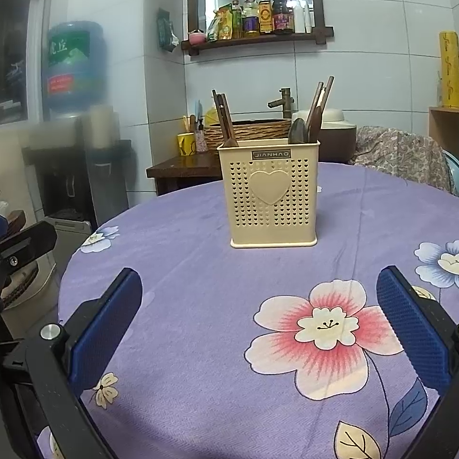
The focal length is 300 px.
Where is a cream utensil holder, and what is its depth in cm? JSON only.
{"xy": [270, 176], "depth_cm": 40.9}
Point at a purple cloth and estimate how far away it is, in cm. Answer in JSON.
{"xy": [195, 424], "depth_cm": 16.3}
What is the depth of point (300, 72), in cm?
138.5
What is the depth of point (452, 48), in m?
1.01
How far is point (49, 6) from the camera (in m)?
0.97
